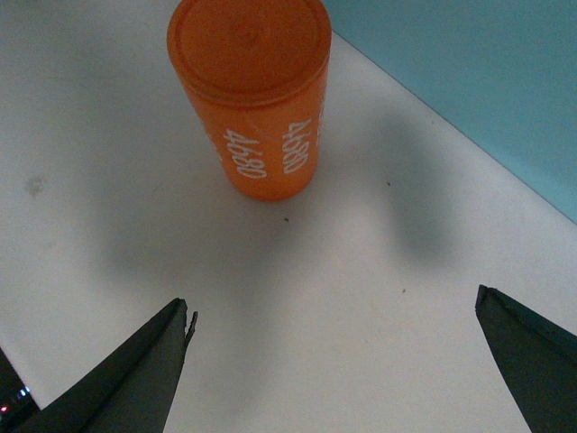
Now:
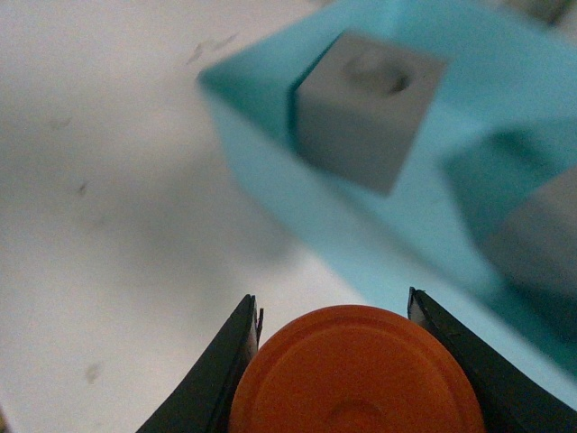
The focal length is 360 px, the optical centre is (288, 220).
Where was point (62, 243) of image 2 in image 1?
out of view
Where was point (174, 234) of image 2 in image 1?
[141, 22]
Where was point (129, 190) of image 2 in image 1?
out of view
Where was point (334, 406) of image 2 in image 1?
moved
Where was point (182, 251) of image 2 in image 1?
[153, 43]
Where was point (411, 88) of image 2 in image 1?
out of view
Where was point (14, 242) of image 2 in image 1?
out of view
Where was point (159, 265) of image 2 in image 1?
[122, 61]
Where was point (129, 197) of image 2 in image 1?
out of view
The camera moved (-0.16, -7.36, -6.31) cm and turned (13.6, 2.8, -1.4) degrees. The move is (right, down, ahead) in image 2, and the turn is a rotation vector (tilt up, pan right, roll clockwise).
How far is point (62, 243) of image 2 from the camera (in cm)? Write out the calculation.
Match in image 1: out of view, so can't triangulate
Depth: about 26.7 cm
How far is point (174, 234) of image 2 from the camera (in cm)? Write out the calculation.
Match in image 1: (141, 22)
Lens distortion: small
Without the rotation = (141, 22) rotated by (-13.6, -2.8, 1.4) degrees = (139, 116)
Shift in y = 116 - 234 = -118 px
Pixels from centre = 116 - 220 = -104 px
Depth = (focal length * move down - pixels from centre * move ahead) / shift = (360 * (-7.36) - (-104) * (-6.31)) / (-118) = (-2649.6 - 656.24) / (-118) = -3305.84 / (-118) = 28.0 cm
